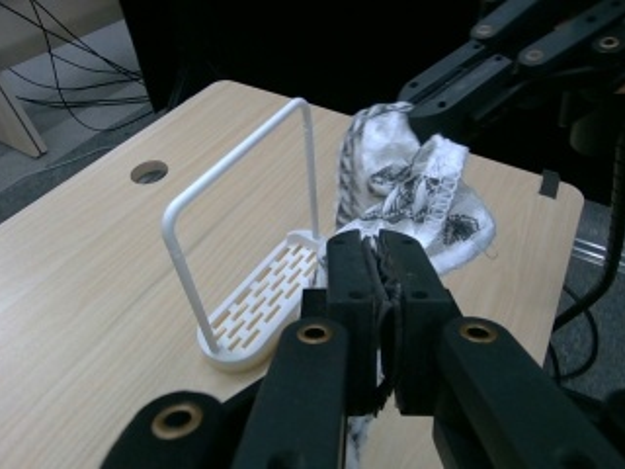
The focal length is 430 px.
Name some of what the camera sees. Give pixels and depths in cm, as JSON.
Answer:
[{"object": "patterned cloth", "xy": [416, 196], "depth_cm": 11.7}]

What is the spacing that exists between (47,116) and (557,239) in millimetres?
2051

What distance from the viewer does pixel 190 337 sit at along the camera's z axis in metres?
0.41

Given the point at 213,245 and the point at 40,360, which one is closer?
the point at 40,360

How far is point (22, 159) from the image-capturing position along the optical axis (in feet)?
5.49

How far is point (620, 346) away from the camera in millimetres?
1051

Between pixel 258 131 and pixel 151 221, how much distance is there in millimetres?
278

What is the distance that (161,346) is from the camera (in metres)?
0.40

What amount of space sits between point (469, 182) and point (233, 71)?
3.909ft

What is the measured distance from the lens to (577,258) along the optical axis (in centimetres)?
123.8

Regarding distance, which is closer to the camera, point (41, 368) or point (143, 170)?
point (41, 368)

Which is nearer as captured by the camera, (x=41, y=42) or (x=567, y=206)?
(x=567, y=206)

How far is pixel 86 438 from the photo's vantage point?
0.35 metres

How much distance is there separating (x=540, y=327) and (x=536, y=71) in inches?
12.94

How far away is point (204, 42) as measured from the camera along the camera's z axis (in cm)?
147.5

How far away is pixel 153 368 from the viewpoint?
0.39m

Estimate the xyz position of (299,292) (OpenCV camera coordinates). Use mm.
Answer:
(-11, 55, 407)

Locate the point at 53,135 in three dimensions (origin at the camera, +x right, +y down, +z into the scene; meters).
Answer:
(-1.046, -0.401, 1.771)
